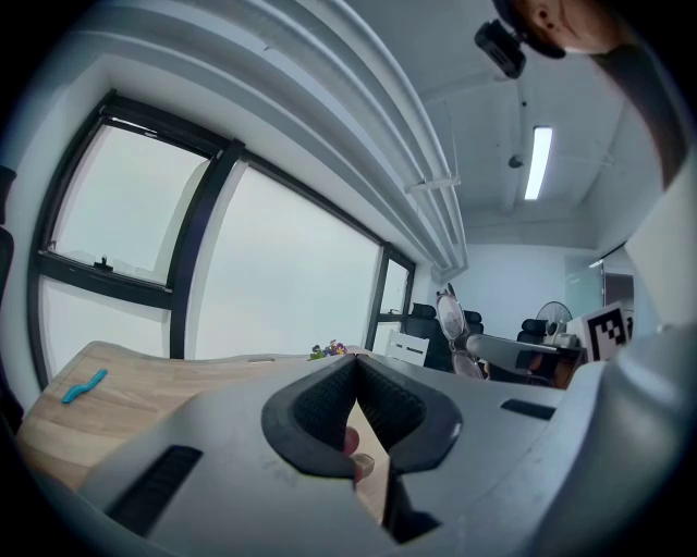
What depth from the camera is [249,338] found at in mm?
917

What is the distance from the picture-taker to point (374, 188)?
1203 millimetres

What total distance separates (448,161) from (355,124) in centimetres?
208.5

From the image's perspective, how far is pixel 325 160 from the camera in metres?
0.822

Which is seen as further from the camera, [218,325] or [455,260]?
[455,260]

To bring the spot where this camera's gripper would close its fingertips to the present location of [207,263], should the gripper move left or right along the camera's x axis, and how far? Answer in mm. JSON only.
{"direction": "left", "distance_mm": 785}

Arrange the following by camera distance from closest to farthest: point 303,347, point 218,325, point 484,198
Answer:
point 218,325 → point 303,347 → point 484,198

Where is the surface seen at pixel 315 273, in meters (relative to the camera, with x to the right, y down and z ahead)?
(-0.282, -0.026, 1.264)

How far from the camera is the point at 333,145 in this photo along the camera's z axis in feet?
2.812

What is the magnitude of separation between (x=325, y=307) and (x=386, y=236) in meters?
0.994

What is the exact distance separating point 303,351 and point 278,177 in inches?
50.77

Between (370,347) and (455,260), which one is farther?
(455,260)

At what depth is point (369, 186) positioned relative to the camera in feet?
3.784

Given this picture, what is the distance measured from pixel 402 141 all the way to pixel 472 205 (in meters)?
3.021

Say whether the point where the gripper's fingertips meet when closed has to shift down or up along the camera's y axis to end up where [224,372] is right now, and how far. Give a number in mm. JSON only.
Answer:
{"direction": "down", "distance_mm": 276}

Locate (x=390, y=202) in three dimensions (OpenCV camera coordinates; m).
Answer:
(0.356, -0.676, 1.396)

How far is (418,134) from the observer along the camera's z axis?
676 millimetres

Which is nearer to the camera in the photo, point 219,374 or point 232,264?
point 219,374

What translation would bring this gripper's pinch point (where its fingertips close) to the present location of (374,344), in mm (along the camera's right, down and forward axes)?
(265, 757, 1761)

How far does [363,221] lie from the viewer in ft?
4.878

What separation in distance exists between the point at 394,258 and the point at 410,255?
0.295 m

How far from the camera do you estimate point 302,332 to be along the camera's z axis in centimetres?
120.9

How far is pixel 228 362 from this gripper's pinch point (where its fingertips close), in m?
0.674

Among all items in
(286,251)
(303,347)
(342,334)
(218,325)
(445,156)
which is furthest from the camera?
(445,156)

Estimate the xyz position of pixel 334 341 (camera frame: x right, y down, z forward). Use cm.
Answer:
(-7.0, 27.5, 67.2)

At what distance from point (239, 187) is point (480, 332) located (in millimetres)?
3053

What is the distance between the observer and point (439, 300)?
19.2 cm
